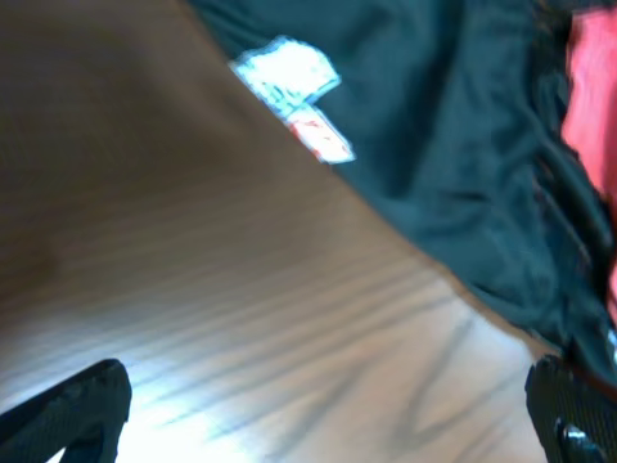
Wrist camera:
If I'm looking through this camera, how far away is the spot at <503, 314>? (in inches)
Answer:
I'd say 9.6in.
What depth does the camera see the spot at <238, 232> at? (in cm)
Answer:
It's roughly 15.6cm from the lens.
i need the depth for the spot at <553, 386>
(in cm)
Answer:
I'd estimate 8.3cm.
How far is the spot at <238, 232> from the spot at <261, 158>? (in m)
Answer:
Roughly 0.029m in a straight line.
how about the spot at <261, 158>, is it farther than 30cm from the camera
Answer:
no
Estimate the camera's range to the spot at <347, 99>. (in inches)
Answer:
Maybe 7.2in.
